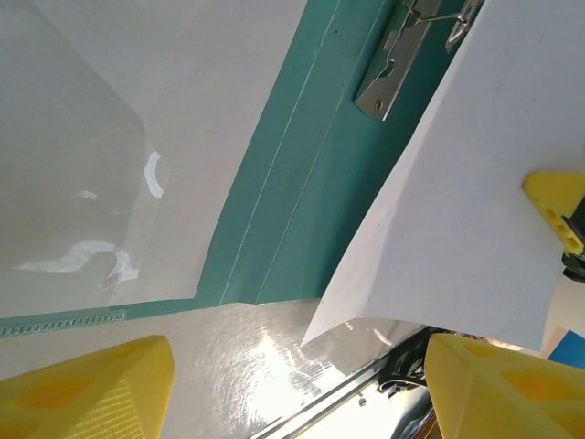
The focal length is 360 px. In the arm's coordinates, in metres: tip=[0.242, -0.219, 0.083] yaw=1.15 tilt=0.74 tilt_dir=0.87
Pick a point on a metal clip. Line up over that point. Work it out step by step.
Metal clip: at (409, 25)
Where the gripper would land: (182, 236)
Offset right in the picture ≈ 0.109 m
Offset up in the picture ≈ 0.061 m
Picture right, in the arm's axes = (cos(yaw), sin(yaw)) = (cos(1.15), sin(1.15)) = (0.408, 0.913)
Picture up, in the arm's axes = (-sin(yaw), cos(yaw)) = (-0.913, 0.408)
Move = offset right × picture right + offset up × picture up = 0.109 × (0.408, 0.913) + 0.061 × (-0.913, 0.408) = (-0.011, 0.124) m
Target = tip + move = (0.242, -0.219) + (-0.011, 0.124) = (0.231, -0.095) m
Length of the move = √((-0.011)² + 0.124²) = 0.124 m
Already lined up (within 0.02 m)? 0.124 ≥ 0.02, so no
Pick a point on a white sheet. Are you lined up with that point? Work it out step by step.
White sheet: at (452, 251)
Where the gripper would land: (182, 236)
Offset right in the picture ≈ 0.182 m
Offset up in the picture ≈ -0.095 m
Picture right, in the arm's axes = (cos(yaw), sin(yaw)) = (cos(1.15), sin(1.15)) = (0.408, 0.913)
Picture up, in the arm's axes = (-sin(yaw), cos(yaw)) = (-0.913, 0.408)
Move = offset right × picture right + offset up × picture up = 0.182 × (0.408, 0.913) + (-0.095) × (-0.913, 0.408) = (0.161, 0.127) m
Target = tip + move = (0.242, -0.219) + (0.161, 0.127) = (0.403, -0.092) m
Length of the move = √(0.161² + 0.127²) = 0.205 m
Lined up (within 0.02 m)? 0.205 ≥ 0.02, so no
